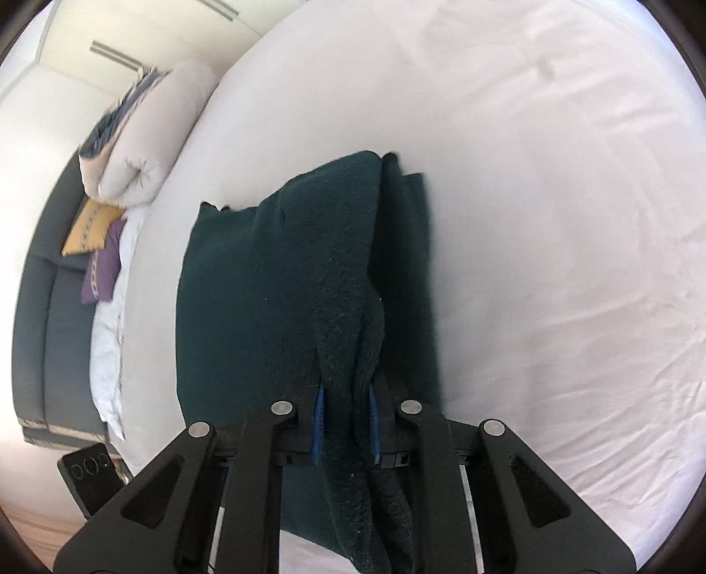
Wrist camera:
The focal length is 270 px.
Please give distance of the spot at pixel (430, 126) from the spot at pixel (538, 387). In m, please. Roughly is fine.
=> Straight-line distance, the spot at pixel (430, 126) to the spot at pixel (538, 387): 0.20 metres.
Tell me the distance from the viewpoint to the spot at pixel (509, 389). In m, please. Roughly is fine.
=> From where the picture was taken, the spot at pixel (509, 389) is about 0.12 metres away.
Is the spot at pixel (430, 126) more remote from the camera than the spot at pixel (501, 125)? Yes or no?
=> Yes.
